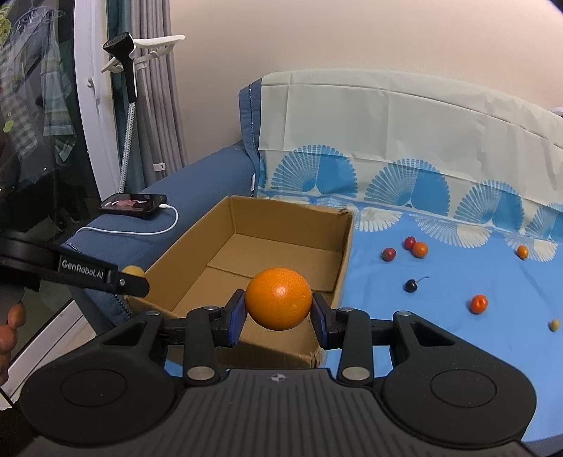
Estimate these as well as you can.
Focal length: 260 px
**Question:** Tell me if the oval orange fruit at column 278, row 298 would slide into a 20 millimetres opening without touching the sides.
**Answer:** no

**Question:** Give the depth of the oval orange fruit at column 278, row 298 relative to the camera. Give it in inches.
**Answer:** 4.7

